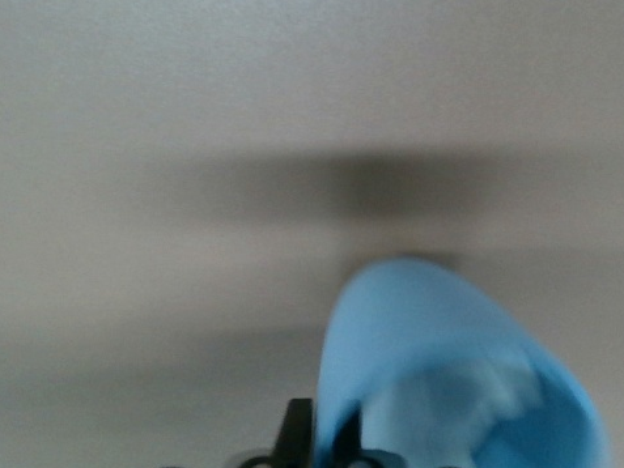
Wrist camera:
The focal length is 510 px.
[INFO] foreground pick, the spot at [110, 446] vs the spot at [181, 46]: spot at [181, 46]
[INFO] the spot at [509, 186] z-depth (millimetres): 222
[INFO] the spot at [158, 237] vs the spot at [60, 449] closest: spot at [158, 237]
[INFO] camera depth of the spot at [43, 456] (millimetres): 270
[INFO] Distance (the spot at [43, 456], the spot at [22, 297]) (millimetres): 92
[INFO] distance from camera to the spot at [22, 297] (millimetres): 240
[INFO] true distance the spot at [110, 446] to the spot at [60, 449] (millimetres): 25
